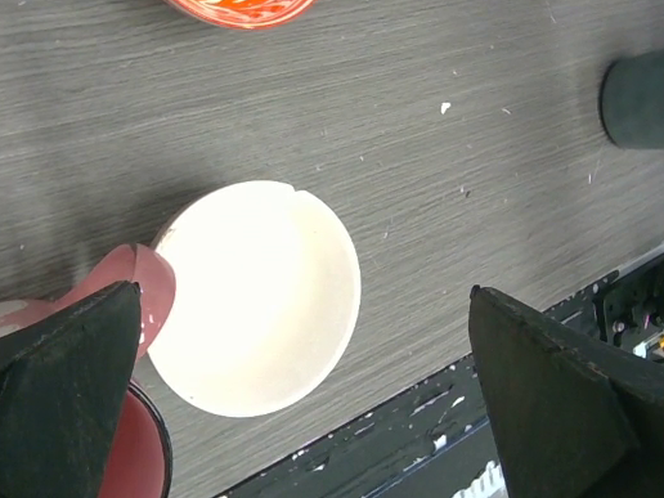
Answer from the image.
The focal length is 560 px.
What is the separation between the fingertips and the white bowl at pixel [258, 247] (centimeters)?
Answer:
17.5 centimetres
